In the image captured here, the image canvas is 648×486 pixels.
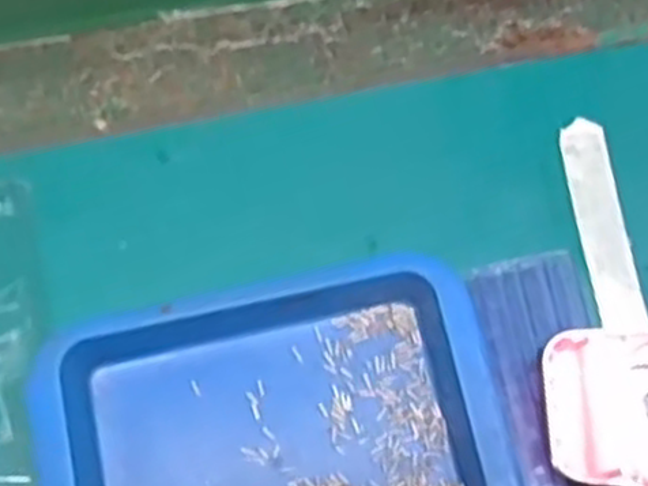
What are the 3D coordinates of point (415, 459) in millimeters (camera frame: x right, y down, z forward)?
(33, 79, 363)

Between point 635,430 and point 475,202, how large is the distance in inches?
4.22

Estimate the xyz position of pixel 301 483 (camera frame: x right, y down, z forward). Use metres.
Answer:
(-0.008, 0.086, 0.359)

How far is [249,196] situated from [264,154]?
1.9cm

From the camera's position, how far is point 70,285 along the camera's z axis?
0.39 meters

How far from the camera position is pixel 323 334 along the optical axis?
38.0 cm

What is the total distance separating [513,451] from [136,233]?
0.551 feet

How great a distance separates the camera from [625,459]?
372 mm

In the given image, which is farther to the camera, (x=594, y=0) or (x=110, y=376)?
(x=594, y=0)

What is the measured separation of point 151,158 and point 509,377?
167 mm

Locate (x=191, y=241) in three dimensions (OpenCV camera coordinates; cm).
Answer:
(-5.2, 0.0, 40.1)

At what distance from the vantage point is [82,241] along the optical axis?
396 millimetres

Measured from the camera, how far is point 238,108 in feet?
1.37

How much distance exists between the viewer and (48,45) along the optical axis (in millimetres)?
427

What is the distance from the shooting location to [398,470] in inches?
14.21

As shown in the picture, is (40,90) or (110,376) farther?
(40,90)

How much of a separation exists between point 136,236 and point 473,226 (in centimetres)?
13.3

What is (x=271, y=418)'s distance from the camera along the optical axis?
36.8 cm

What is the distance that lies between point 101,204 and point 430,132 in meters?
0.14

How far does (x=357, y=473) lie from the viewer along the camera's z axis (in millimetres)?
361

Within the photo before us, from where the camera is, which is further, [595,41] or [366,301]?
[595,41]
